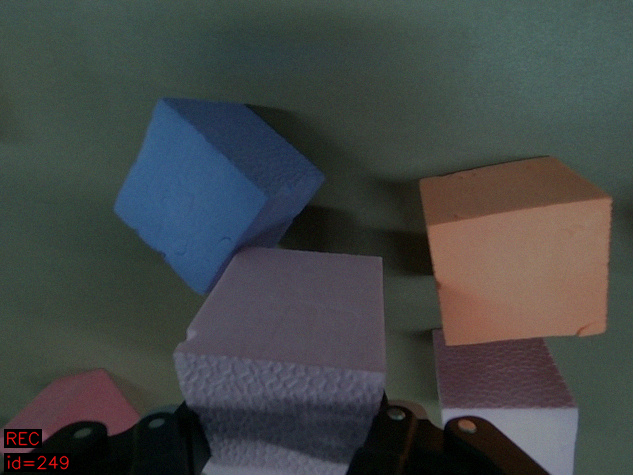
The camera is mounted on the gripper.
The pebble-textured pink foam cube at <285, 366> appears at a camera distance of 4.2 inches.
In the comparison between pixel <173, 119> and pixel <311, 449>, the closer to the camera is pixel <311, 449>.
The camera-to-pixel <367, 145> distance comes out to 7.6 inches.
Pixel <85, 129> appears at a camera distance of 8.6 inches.
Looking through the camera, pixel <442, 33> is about 6.5 inches away.
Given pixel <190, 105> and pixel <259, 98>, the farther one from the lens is pixel <259, 98>.
